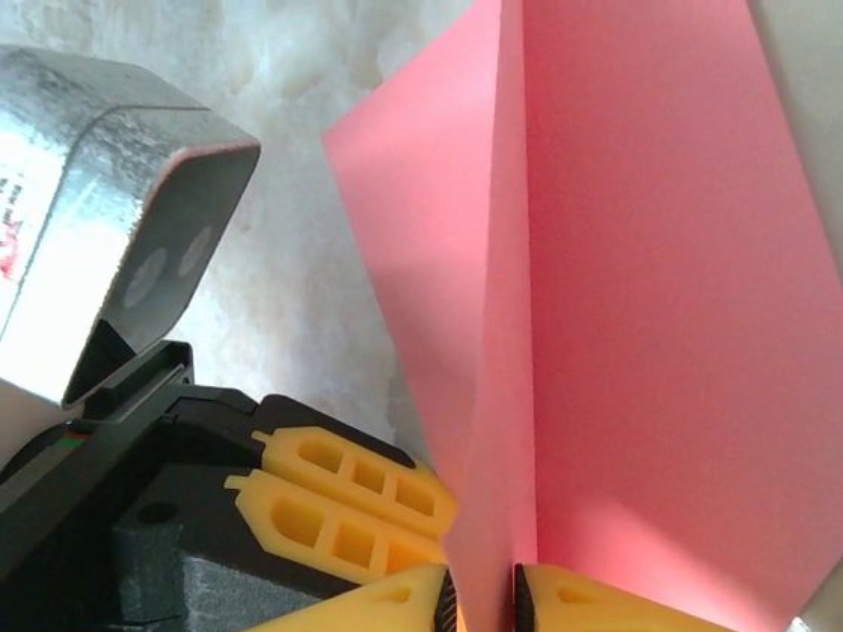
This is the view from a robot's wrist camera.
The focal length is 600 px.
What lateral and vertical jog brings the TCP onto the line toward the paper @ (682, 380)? 32 mm to the right and 28 mm up
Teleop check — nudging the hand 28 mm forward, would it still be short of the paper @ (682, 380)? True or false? false
